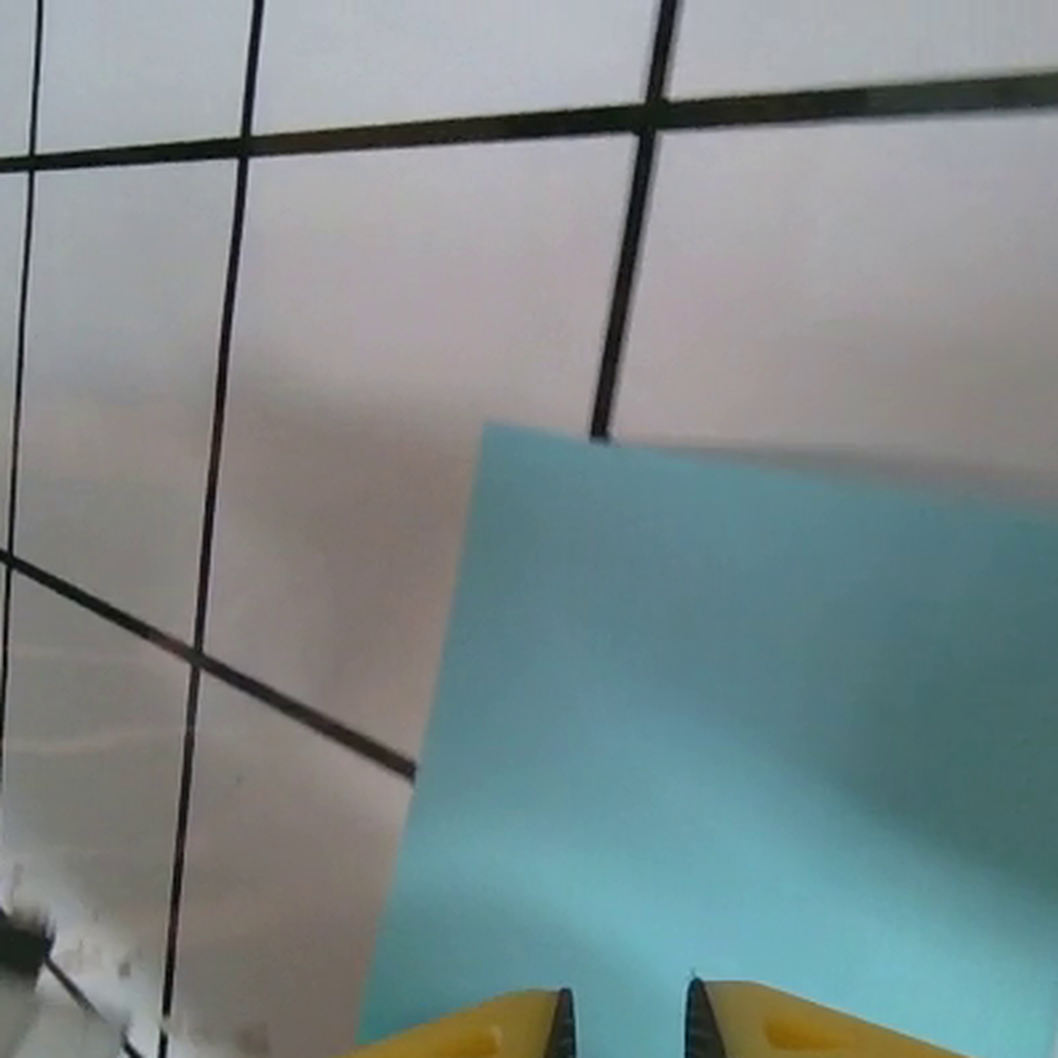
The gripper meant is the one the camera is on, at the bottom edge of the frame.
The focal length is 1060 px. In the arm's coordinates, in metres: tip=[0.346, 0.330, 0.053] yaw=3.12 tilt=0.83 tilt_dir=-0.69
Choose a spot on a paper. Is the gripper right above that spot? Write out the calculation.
Paper: at (790, 731)
Where the gripper would land: (851, 943)
Error right in the picture ≈ -0.007 m
Error up in the picture ≈ 0.025 m
Picture right, in the arm's axes = (cos(yaw), sin(yaw)) = (cos(3.12), sin(3.12)) = (-1.000, 0.022)
Picture up, in the arm's axes = (-sin(yaw), cos(yaw)) = (-0.022, -1.000)
Move = error right × picture right + error up × picture up = -0.007 × (-1.000, 0.022) + 0.025 × (-0.022, -1.000) = (0.006, -0.025) m
New position = tip + move = (0.346, 0.330) + (0.006, -0.025) = (0.352, 0.305) m
Distance to move = √(0.006² + (-0.025)²) = 0.026 m
Lined up (within 0.02 m)? 0.026 ≥ 0.02, so no
